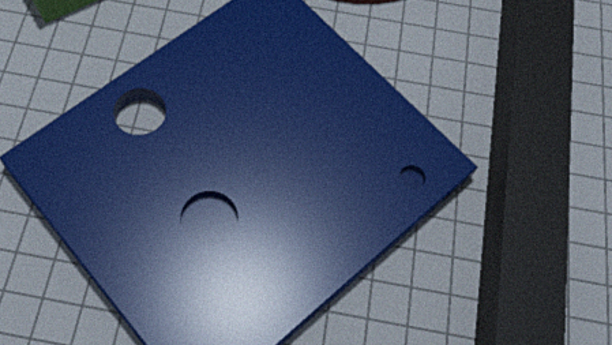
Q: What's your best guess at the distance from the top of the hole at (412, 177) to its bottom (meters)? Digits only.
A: 0.003
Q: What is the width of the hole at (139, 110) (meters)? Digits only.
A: 0.018
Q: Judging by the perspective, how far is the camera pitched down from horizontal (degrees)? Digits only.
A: 66
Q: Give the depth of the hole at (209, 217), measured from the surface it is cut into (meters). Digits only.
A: 0.005
